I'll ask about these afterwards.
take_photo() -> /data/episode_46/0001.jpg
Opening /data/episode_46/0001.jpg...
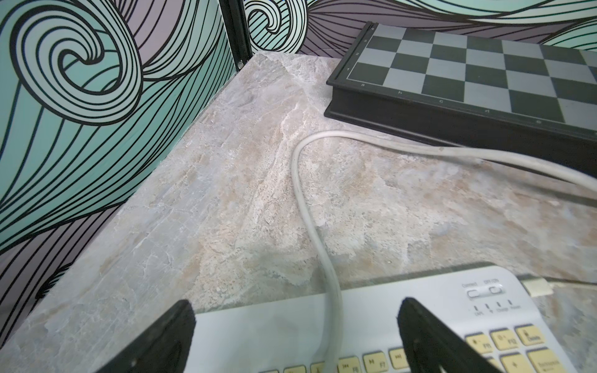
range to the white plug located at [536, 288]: 15.3 centimeters.
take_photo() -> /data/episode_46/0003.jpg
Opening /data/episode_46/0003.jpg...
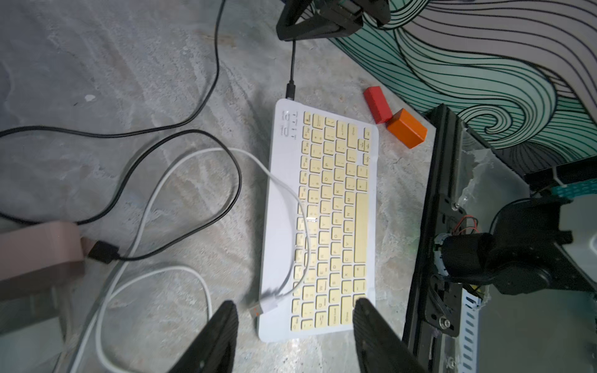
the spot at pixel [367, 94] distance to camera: 36.7 centimeters.
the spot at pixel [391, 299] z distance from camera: 28.3 centimeters.
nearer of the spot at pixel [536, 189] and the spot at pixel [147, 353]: The spot at pixel [147, 353].
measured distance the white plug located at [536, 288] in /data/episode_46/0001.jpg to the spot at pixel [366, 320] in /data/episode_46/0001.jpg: 12.7 centimeters.
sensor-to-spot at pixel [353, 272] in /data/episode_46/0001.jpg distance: 17.4 centimeters.
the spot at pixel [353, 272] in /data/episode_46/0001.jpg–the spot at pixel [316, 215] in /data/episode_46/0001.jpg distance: 6.0 centimeters.
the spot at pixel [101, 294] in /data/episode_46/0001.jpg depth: 18.4 centimeters.
